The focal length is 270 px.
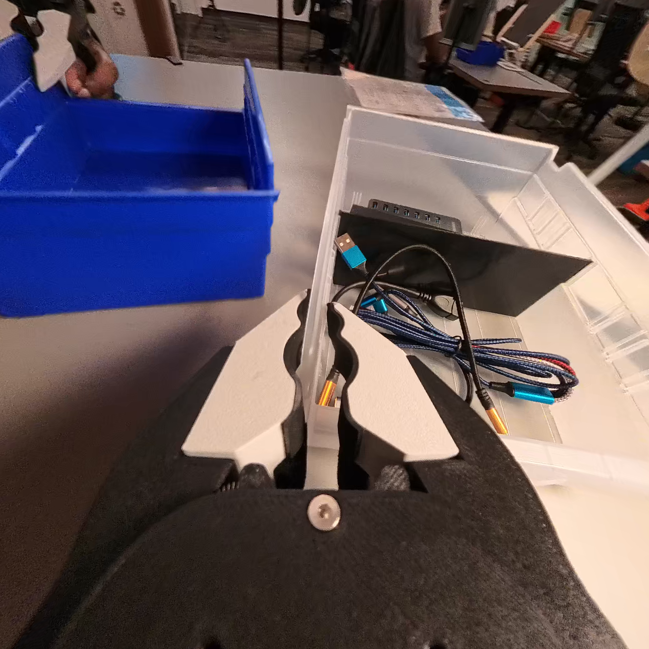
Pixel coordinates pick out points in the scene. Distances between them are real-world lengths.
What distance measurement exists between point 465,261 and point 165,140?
1.286 feet

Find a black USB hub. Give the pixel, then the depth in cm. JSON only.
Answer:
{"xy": [415, 214], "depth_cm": 28.6}

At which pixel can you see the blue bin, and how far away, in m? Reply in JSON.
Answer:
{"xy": [133, 245], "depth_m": 0.172}

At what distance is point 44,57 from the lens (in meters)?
0.268

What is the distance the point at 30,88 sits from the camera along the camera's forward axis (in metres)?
0.257

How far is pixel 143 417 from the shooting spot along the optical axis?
0.577 ft

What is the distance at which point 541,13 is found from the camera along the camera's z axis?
75.40 inches

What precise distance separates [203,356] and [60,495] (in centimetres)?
10.3

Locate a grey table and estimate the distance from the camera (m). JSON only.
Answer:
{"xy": [105, 369], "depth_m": 0.190}

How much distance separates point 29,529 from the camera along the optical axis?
0.455 feet

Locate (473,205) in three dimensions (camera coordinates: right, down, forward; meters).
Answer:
(0.173, -0.139, 0.317)

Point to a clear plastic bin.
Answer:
(439,136)

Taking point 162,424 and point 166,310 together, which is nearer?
point 162,424

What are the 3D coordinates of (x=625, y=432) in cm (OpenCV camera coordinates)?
(18.9, 6.7, 17.1)

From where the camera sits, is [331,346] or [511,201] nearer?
[331,346]

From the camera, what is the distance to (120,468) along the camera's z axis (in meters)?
0.061

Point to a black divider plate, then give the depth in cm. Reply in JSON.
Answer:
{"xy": [475, 267], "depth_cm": 21.8}

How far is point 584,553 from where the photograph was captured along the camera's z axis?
0.537 ft

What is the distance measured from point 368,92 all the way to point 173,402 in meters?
0.779

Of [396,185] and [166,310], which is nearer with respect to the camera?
[166,310]

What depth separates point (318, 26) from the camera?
3491mm

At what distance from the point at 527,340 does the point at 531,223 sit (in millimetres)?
122
